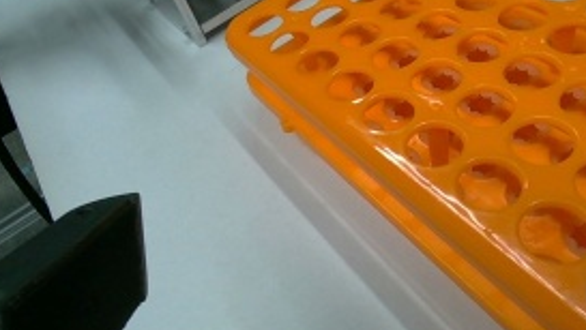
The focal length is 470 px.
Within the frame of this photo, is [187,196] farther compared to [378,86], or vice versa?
[187,196]

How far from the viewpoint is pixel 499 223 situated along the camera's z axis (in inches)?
4.84

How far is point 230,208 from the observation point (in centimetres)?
22.0

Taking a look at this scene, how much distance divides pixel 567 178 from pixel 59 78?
33.3 cm

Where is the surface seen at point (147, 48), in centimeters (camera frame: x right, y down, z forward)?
(-10.3, -8.3, 33.7)

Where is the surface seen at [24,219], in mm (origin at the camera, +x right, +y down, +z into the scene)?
(-703, 145, 1261)

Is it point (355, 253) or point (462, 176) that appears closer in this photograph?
point (462, 176)

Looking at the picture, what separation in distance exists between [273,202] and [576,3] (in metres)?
0.146

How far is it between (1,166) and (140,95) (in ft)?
4.619

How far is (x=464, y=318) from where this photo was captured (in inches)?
6.18

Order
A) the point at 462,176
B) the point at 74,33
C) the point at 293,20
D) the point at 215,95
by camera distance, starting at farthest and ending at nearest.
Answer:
the point at 74,33, the point at 215,95, the point at 293,20, the point at 462,176

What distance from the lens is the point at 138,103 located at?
29.6cm

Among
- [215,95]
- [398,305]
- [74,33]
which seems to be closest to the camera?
[398,305]

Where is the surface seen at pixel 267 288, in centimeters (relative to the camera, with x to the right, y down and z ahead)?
(-1.0, 5.0, 18.7)

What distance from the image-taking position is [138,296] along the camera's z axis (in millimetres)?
88

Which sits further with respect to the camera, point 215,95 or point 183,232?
point 215,95

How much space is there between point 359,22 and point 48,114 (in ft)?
0.735

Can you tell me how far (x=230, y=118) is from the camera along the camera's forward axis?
26.2 cm

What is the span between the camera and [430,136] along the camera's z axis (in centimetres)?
15.3

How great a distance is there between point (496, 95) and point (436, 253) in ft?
0.190

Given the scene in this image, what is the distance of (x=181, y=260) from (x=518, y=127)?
0.147m

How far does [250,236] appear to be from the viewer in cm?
20.7

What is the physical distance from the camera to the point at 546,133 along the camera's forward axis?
14.0 cm
